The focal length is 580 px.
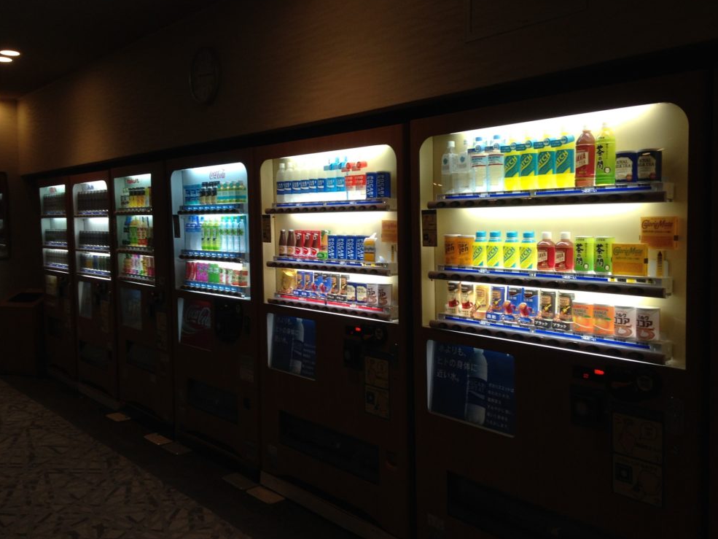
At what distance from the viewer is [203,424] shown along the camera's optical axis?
430cm

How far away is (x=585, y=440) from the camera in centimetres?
224

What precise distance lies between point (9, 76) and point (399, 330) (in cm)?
512

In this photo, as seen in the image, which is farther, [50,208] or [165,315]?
[50,208]

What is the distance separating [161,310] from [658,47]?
3.90 metres

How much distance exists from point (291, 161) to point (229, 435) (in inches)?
76.1

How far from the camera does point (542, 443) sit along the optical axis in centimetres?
237

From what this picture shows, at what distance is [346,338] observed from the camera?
315cm

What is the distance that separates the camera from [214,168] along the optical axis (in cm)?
442

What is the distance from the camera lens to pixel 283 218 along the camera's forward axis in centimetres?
380

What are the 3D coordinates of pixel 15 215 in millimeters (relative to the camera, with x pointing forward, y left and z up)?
(6853, 4036, 634)

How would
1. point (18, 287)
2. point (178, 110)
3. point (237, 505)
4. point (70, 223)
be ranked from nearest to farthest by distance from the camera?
1. point (237, 505)
2. point (178, 110)
3. point (70, 223)
4. point (18, 287)

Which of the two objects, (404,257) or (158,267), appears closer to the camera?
(404,257)

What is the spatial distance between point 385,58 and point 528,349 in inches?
61.0

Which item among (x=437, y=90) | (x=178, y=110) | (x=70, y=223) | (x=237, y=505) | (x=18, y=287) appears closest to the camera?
(x=437, y=90)

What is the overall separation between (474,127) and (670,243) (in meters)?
0.91

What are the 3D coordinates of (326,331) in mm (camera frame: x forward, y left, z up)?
(3271, 184, -348)

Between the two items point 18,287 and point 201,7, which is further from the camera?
point 18,287

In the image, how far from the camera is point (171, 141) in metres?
4.43

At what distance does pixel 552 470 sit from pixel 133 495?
102 inches

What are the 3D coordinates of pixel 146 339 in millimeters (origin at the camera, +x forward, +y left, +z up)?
(4901, 1783, -588)

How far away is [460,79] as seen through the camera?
2526mm

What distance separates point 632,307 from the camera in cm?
220
